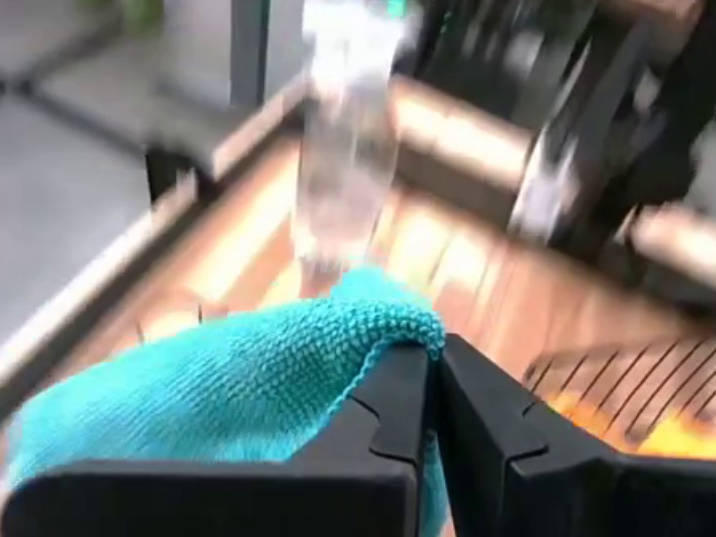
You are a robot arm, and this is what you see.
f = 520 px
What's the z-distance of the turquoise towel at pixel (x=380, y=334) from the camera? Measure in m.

0.100

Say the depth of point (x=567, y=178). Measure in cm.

59.7

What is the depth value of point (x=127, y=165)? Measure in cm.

179.6

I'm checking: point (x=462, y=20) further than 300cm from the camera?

no

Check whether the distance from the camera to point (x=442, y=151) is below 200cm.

yes

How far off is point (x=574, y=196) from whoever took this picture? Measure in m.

0.564

